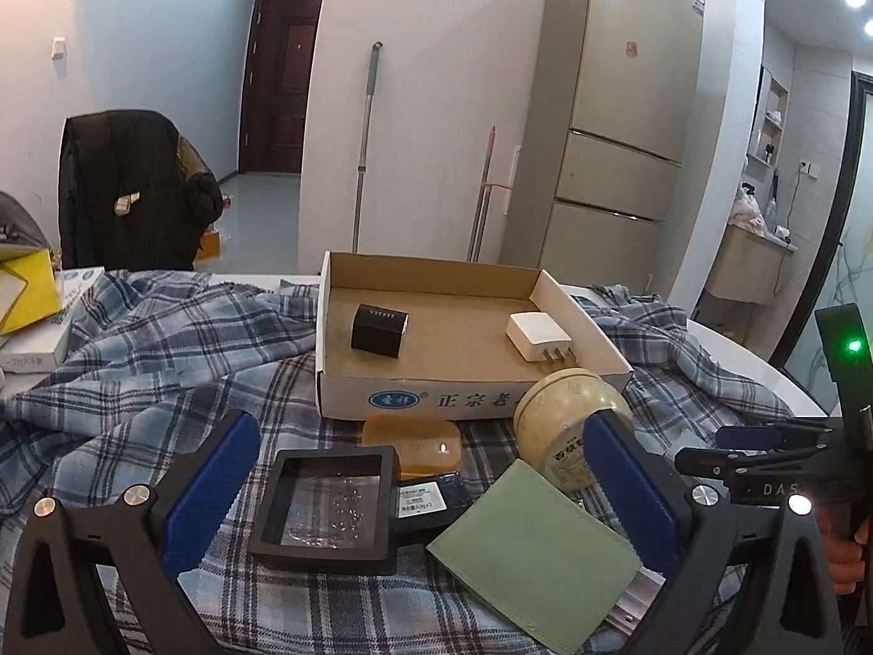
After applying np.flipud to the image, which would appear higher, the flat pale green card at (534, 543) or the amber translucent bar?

the flat pale green card

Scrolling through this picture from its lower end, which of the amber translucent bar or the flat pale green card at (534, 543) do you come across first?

the flat pale green card

